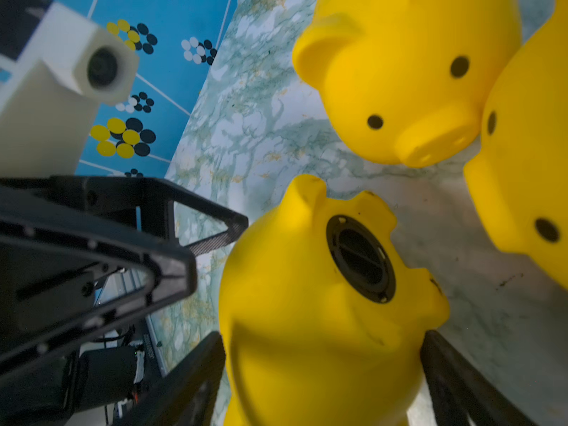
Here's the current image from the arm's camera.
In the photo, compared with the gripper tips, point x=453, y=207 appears higher.
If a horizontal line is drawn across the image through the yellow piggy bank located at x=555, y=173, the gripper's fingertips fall below it.
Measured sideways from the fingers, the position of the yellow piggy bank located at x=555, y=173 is 65mm right.
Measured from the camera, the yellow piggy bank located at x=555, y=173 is 65mm away.
